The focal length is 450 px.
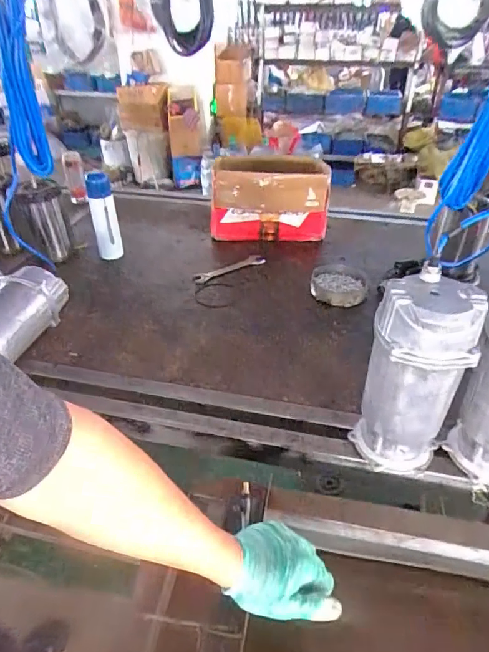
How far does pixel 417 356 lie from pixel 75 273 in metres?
1.047

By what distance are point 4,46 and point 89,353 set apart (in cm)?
60.8

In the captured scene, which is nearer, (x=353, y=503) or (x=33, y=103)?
(x=353, y=503)

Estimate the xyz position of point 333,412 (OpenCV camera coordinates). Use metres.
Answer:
(0.162, 0.157, 0.812)

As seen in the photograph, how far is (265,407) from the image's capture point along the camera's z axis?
2.742ft

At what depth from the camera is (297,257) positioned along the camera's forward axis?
1.439m

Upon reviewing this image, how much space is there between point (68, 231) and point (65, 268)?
10.9cm

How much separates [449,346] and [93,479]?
438 mm

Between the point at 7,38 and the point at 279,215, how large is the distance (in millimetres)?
789

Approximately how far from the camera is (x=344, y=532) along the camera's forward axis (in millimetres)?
654

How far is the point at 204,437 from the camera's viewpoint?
776mm

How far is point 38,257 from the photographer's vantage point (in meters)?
1.304

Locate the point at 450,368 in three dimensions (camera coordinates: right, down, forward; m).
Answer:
(0.265, 0.054, 0.574)

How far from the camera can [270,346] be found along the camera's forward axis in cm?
99.5

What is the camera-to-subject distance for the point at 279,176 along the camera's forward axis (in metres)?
1.309

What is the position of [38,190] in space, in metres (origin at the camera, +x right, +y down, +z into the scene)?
(-0.575, -0.379, 1.244)

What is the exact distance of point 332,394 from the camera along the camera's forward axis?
2.764 ft

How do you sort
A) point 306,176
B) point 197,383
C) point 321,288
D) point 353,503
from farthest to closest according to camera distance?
point 306,176 → point 321,288 → point 197,383 → point 353,503

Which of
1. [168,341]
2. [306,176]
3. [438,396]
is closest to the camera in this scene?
[438,396]

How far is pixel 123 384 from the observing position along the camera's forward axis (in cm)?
88.3

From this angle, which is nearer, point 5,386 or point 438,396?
point 5,386

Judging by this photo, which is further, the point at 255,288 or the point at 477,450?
the point at 255,288

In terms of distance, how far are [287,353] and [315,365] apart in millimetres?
73
